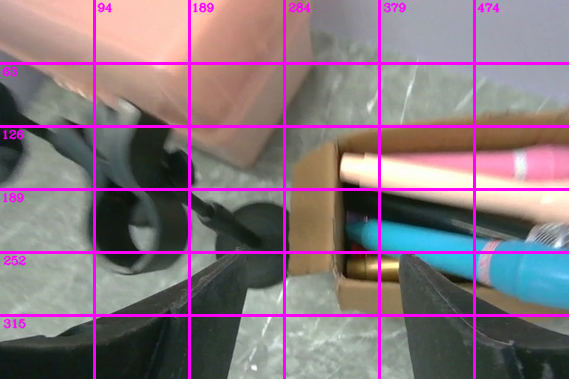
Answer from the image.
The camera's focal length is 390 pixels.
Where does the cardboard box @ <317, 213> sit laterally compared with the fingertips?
left by 1.2 cm
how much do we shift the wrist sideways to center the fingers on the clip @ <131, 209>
left by 11.7 cm
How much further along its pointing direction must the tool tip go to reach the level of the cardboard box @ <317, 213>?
approximately 14.4 cm
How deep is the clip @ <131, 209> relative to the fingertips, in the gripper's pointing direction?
approximately 6.5 cm
